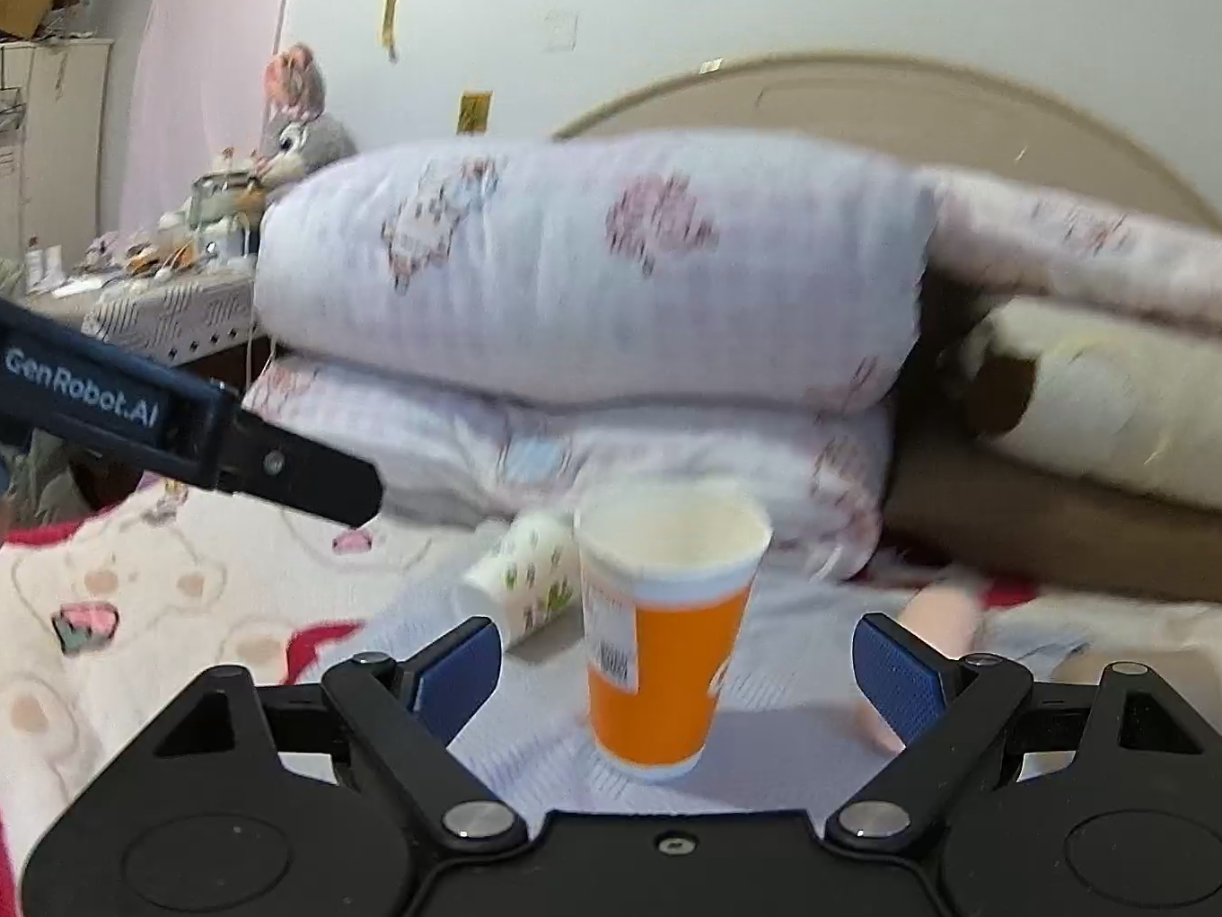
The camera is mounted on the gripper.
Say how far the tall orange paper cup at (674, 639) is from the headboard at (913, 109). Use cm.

88.7

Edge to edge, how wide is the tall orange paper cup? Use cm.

6.9

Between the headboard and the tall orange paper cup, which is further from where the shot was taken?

headboard

